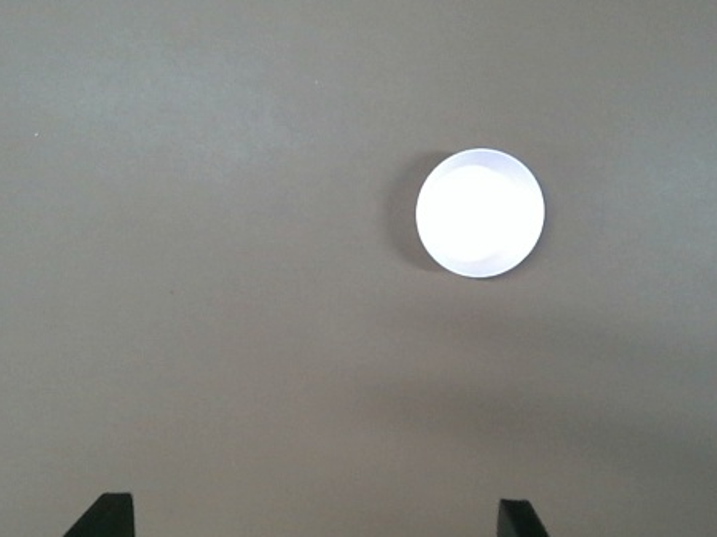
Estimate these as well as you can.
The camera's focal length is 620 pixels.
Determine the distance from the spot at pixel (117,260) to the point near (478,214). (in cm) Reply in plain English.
About 37.5 cm, straight-line.
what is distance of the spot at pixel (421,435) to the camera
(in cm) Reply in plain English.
65.0 cm, roughly.
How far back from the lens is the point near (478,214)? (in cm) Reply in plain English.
62.0 cm, roughly.
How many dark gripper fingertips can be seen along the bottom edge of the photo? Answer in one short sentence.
Two dark gripper fingertips can be seen.
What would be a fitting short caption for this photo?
Round white object on a grey-brown surface
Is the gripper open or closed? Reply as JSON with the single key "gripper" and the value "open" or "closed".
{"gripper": "open"}
